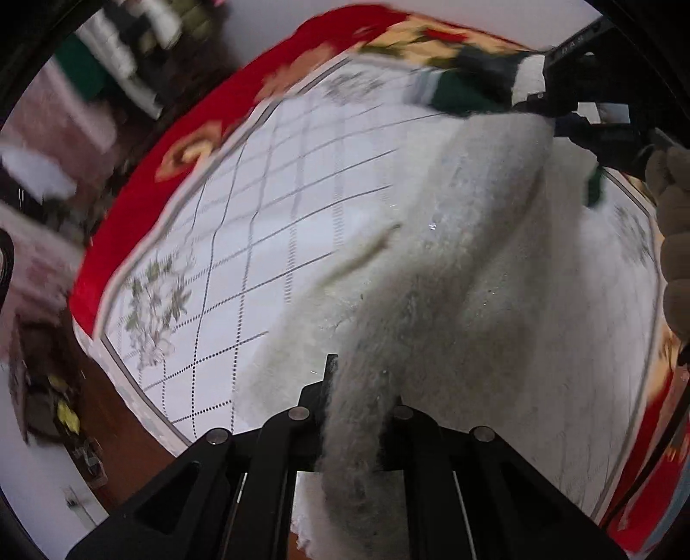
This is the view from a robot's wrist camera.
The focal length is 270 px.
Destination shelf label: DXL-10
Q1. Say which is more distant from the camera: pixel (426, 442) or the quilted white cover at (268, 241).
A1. The quilted white cover at (268, 241).

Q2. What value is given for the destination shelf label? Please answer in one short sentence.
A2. The destination shelf label is DXL-10.

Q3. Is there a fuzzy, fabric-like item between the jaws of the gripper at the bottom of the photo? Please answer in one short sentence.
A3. Yes, a fuzzy, fabric-like item is between the jaws of the gripper.

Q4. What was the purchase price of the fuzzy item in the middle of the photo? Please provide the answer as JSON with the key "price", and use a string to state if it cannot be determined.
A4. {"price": "cannot be determined from the photo"}

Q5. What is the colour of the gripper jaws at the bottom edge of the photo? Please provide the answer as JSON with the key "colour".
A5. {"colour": "black"}

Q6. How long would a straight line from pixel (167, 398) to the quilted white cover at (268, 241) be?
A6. Approximately 236 mm.

